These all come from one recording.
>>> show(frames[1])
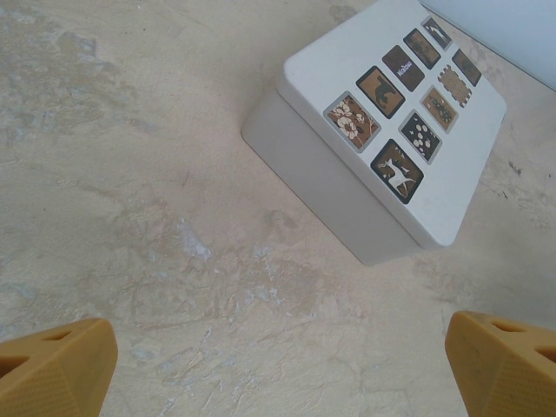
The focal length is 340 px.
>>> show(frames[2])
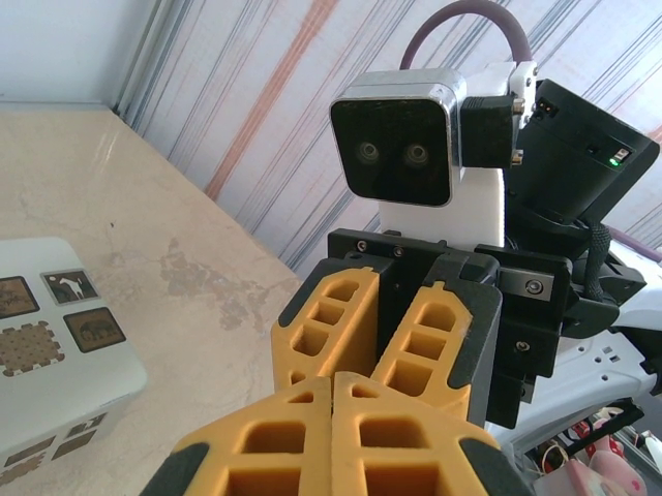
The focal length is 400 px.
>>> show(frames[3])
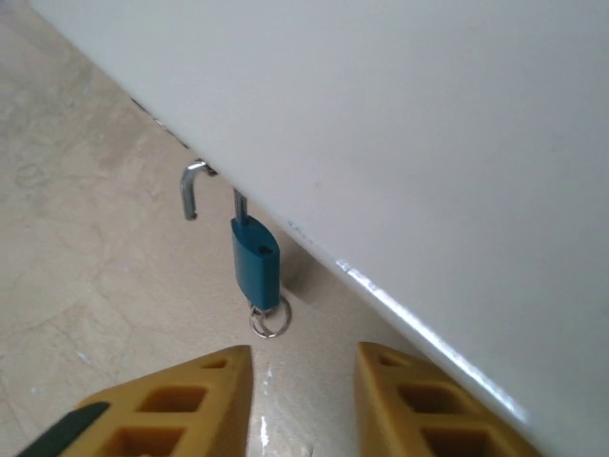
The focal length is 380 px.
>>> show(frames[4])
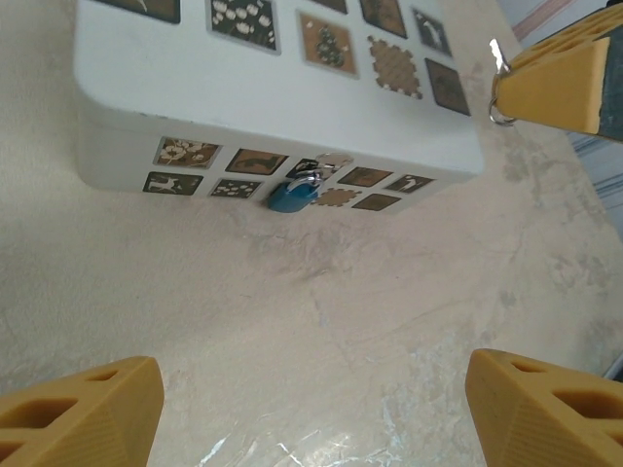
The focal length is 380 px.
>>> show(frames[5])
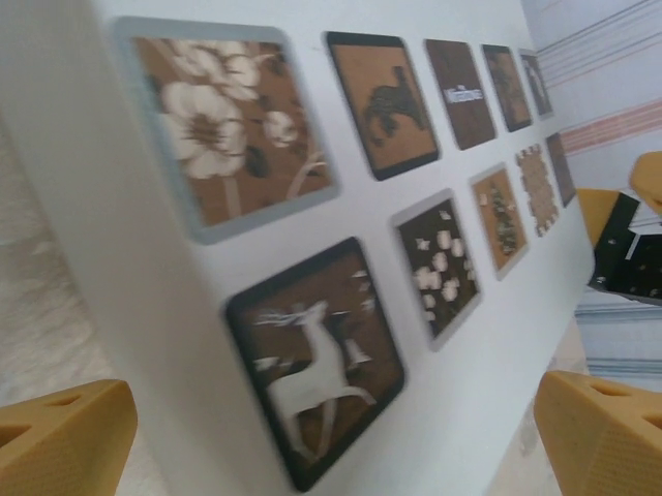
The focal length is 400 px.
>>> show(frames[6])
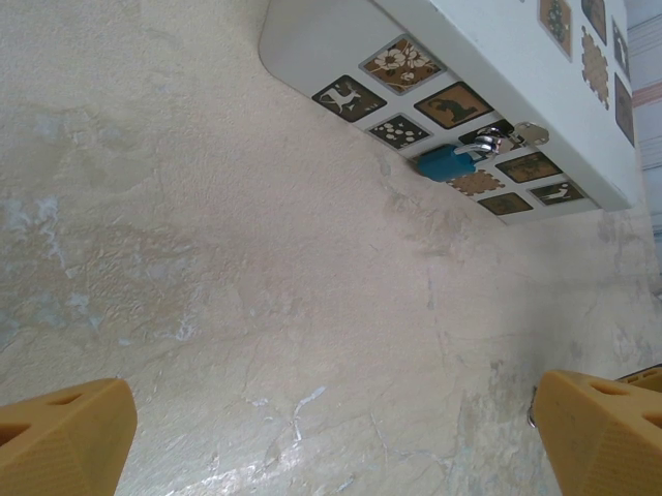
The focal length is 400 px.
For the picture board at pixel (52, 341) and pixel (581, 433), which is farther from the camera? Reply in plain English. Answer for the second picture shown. That would be pixel (581, 433).
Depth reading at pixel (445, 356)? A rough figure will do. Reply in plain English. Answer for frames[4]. Roughly 298 mm.
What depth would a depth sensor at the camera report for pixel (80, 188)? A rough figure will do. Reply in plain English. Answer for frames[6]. Approximately 139 mm.
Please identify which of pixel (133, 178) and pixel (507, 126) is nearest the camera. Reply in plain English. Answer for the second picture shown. It's pixel (507, 126).
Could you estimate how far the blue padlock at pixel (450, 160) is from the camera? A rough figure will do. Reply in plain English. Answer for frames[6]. The depth is 227 mm.
